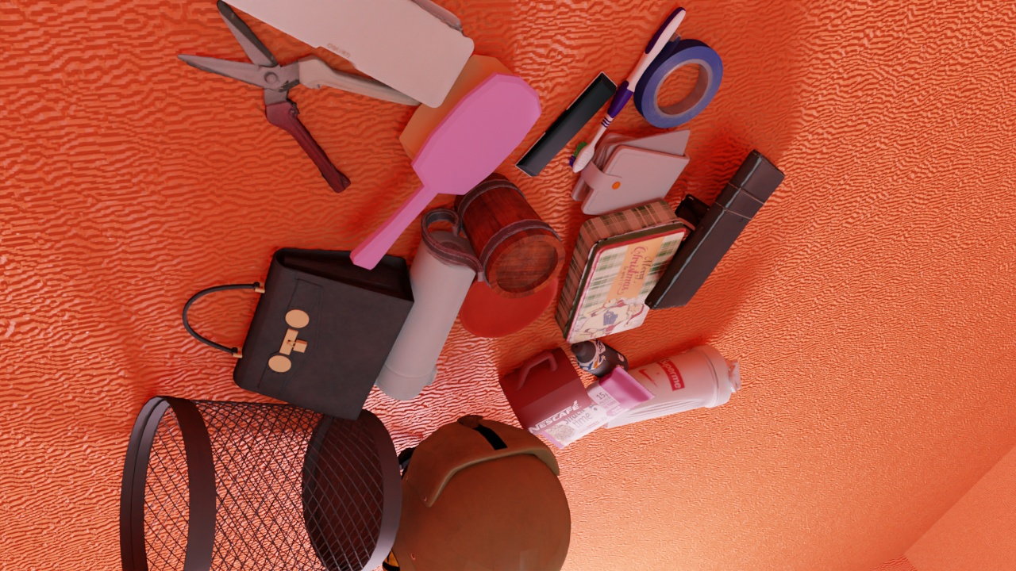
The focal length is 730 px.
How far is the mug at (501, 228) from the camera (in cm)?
71.2
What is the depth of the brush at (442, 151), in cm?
66.4
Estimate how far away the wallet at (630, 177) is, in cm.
78.4
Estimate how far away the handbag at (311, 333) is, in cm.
73.5
